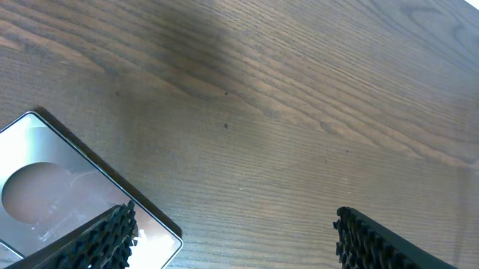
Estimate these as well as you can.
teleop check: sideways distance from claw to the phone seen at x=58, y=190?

Left by 14.0cm.

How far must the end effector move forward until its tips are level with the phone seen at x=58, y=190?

7.7cm.

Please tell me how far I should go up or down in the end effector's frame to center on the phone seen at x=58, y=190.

Down by 4.8cm.

